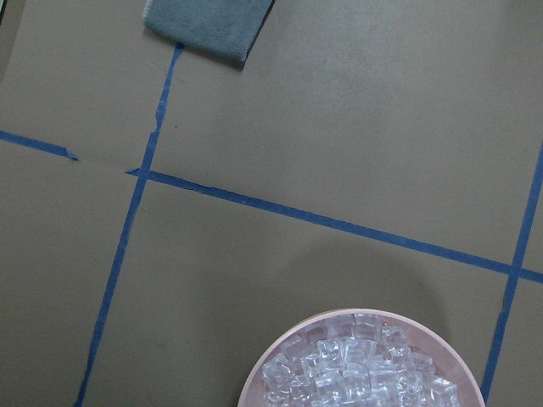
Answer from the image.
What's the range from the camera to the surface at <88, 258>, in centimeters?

Maybe 42.2 centimeters.

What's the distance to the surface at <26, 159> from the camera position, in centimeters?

42.9 centimeters, roughly.

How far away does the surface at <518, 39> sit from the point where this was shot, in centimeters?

It's 41.5 centimeters away.

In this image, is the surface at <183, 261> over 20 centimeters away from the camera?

Yes

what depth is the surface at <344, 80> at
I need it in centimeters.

Approximately 42.1 centimeters.

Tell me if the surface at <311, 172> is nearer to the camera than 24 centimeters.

No

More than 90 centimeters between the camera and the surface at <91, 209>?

No

